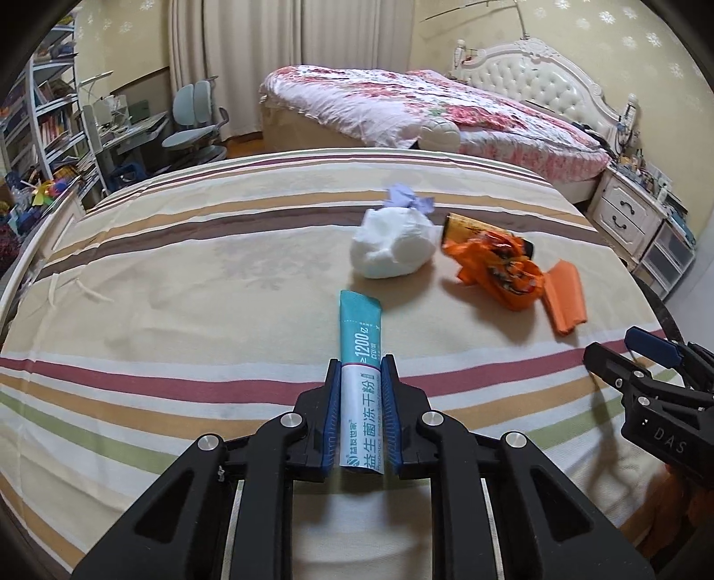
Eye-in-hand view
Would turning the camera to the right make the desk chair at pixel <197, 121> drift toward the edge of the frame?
yes
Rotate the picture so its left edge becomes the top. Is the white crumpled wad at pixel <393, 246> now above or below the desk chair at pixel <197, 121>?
below
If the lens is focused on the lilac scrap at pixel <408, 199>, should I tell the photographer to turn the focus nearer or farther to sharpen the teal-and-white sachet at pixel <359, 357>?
nearer
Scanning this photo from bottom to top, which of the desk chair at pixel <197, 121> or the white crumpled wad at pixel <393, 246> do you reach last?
the desk chair
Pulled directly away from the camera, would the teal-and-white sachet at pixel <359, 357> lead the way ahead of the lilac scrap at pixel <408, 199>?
no
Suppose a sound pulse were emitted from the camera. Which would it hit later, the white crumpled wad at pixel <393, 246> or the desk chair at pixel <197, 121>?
the desk chair
